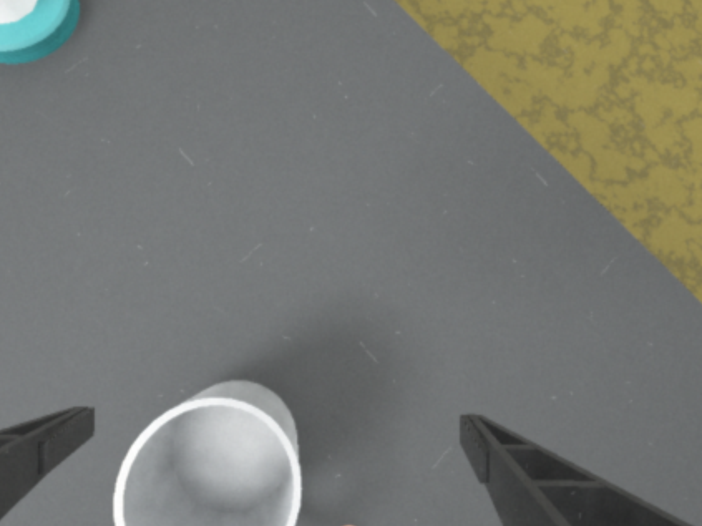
Which is the shorter reach from the fingertips, the point at x=664, y=306 or the point at x=173, y=246?
A. the point at x=173, y=246 B. the point at x=664, y=306
-> A
Please give the three-axis offset from the jaws to the mug at x=213, y=468.
A. right by 69 mm, up by 102 mm, forward by 189 mm B. left by 69 mm, up by 102 mm, forward by 189 mm C. right by 69 mm, down by 102 mm, forward by 189 mm D. left by 69 mm, down by 102 mm, forward by 189 mm
-> D
Is the point at x=433, y=241 positioned to the left or right of the gripper in this frame?
A. left B. right
-> B
How far forward of the tool tip is the point at x=433, y=241, along the tool axis?
A. 170 mm B. 245 mm
-> B
Operator here: in the gripper camera, should I jog up or down to aim at the point at x=433, y=241?
A. up B. down
-> A
